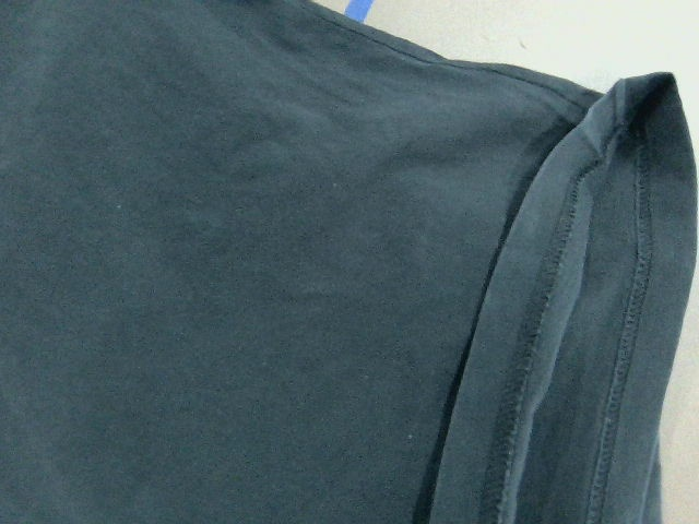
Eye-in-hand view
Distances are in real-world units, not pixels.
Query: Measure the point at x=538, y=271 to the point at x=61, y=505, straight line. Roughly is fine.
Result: Around 0.19 m, point to point.
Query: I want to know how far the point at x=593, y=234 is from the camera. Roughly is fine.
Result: 0.20 m from the camera.
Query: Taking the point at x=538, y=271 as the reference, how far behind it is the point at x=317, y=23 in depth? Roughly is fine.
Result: About 0.03 m further away.
